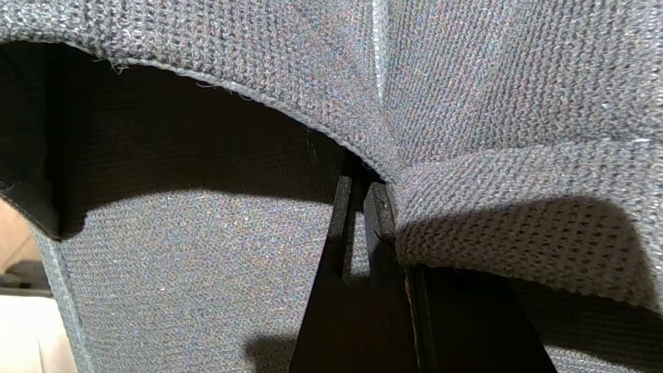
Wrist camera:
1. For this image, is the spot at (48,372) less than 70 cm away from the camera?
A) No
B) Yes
B
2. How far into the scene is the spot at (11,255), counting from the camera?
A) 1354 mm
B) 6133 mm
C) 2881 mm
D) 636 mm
D
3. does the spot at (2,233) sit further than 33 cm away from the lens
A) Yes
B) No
A
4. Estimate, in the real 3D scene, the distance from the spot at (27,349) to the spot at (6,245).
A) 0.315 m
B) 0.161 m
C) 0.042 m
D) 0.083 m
A
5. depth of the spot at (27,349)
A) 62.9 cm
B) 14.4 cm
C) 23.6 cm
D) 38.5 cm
D
